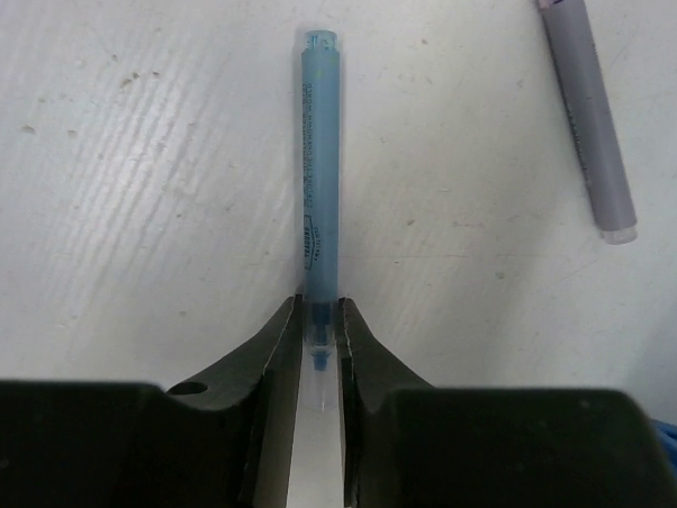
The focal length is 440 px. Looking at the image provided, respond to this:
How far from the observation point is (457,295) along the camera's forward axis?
0.154m

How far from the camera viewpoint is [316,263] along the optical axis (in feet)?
0.465

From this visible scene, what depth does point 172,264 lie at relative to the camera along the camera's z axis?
0.467 feet

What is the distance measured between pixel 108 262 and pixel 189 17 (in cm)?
7.9

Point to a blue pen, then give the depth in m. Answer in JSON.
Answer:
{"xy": [317, 163], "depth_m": 0.136}

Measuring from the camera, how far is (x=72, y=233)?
137 millimetres

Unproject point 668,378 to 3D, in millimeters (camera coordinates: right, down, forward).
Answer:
(129, 49, 170)

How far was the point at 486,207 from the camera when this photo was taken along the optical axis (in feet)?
0.487

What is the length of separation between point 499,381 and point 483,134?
0.090 metres

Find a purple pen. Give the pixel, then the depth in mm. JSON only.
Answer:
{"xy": [586, 118], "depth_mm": 139}

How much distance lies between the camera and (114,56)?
0.421 ft

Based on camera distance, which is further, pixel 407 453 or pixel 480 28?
pixel 480 28

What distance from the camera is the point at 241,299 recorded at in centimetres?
14.7

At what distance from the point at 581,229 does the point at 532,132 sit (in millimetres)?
39

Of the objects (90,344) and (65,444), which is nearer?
(65,444)

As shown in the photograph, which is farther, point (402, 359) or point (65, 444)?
point (402, 359)

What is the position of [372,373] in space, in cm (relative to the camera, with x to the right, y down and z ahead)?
(0.7, 2.3, 8.3)

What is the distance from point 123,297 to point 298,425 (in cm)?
7.5

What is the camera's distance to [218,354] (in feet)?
0.492
